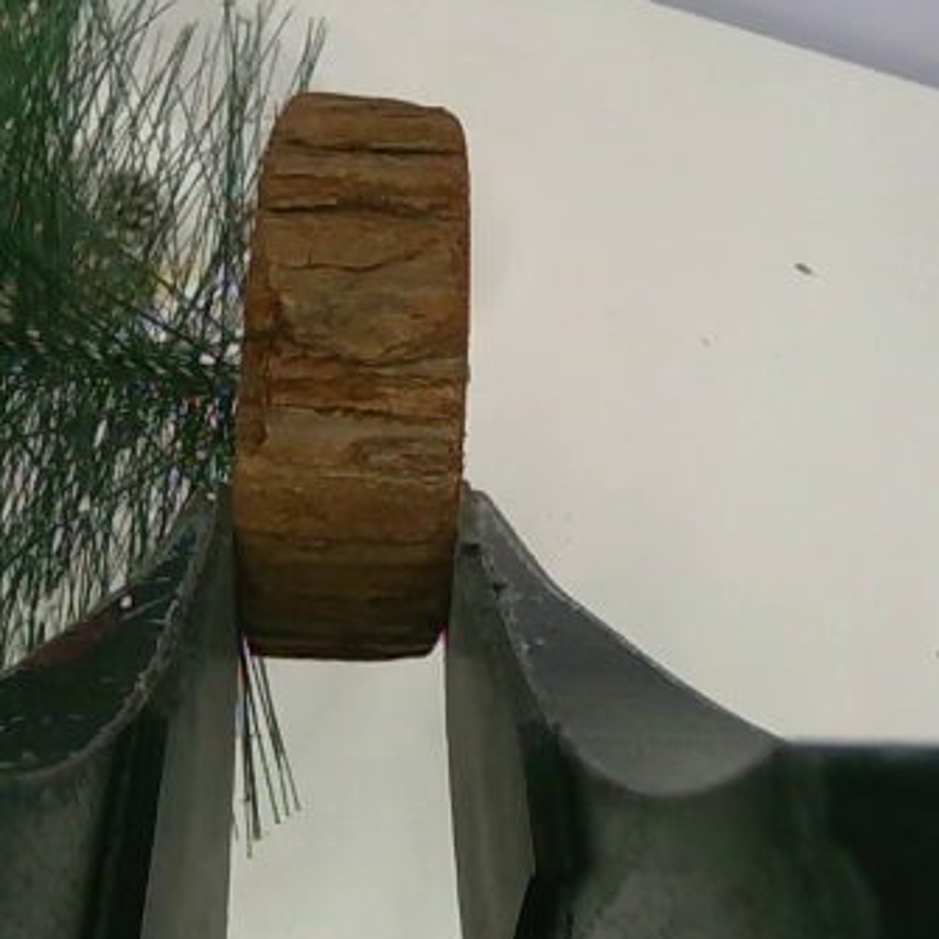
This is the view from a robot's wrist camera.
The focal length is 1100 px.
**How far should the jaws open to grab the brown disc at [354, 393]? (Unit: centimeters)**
Approximately 2.5 cm.

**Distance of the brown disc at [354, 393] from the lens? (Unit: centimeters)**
About 12.4 cm from the camera.

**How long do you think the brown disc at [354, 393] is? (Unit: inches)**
Estimated 2.7 in.

